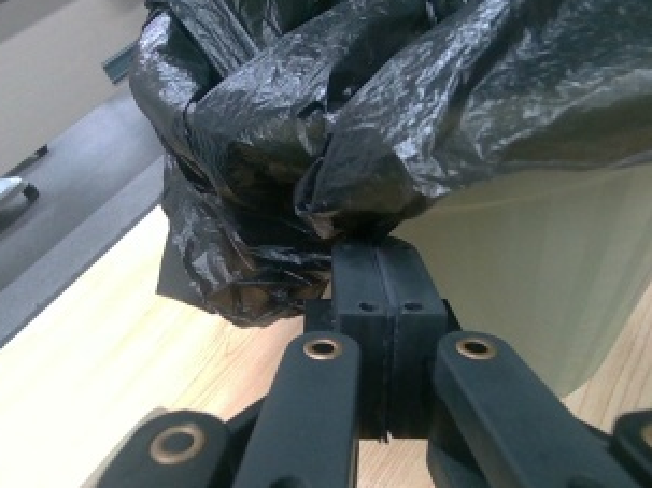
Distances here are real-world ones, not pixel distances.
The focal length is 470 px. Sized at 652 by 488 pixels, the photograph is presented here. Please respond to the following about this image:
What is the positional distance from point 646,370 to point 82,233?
5.290 ft

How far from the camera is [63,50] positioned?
1.260 metres

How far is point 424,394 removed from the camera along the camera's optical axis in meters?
0.082

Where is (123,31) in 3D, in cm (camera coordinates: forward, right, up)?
(136.4, -59.4, 62.7)

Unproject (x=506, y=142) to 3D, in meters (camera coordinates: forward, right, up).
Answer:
(0.085, 0.033, 0.018)

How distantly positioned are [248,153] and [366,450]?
0.632ft

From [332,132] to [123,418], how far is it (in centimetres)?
27.5

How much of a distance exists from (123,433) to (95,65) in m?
1.341

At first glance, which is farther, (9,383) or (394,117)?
(9,383)

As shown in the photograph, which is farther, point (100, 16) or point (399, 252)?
point (100, 16)

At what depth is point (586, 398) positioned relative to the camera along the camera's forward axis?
23.7 cm

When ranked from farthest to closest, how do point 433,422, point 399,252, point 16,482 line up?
point 16,482, point 399,252, point 433,422

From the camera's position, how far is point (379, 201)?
96mm

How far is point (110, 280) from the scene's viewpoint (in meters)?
0.396

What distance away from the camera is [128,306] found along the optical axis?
36.9 cm

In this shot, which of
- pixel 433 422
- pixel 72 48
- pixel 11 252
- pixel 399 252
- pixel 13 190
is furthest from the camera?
pixel 13 190

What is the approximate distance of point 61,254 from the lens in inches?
58.24

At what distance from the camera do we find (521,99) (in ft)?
0.281

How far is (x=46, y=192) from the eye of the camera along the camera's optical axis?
5.816 ft

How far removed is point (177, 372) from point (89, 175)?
1.706 metres

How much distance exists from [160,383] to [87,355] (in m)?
0.077

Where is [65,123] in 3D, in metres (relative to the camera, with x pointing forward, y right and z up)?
(1.333, -0.750, 0.347)
